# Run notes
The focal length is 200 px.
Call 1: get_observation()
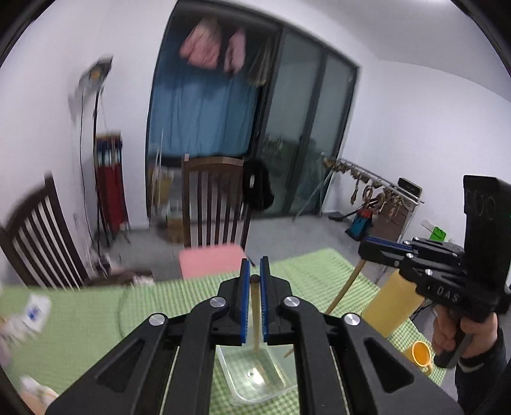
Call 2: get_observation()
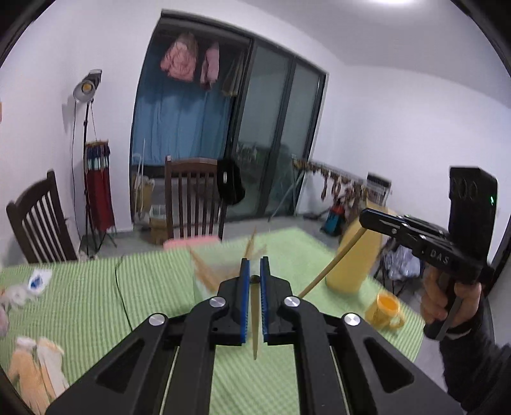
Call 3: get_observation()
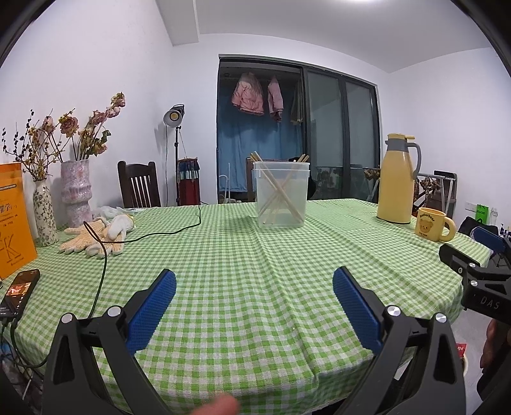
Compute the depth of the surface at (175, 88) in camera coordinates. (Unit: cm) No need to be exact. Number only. 167
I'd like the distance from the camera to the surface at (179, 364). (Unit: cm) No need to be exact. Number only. 13
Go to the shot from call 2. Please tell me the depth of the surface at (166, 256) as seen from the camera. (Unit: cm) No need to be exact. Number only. 59
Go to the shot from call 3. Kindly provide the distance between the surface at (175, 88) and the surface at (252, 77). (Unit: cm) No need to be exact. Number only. 133
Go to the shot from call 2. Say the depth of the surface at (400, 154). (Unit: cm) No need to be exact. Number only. 190
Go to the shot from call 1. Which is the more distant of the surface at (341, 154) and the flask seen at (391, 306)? surface at (341, 154)
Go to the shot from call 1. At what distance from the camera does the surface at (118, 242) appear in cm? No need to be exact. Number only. 149
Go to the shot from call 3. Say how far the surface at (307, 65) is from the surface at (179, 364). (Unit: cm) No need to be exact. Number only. 285
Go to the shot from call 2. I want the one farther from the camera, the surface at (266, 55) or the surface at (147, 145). surface at (147, 145)
